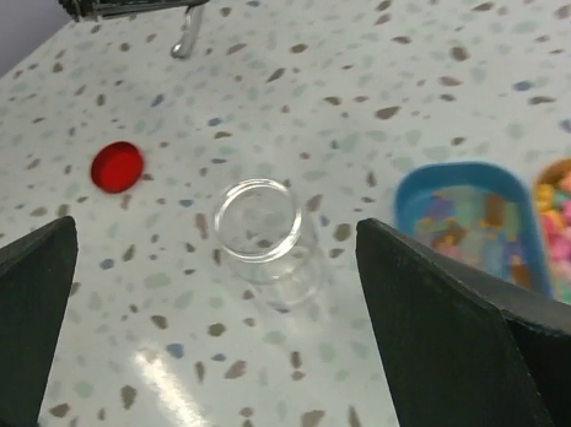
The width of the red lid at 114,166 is 0.065 metres.
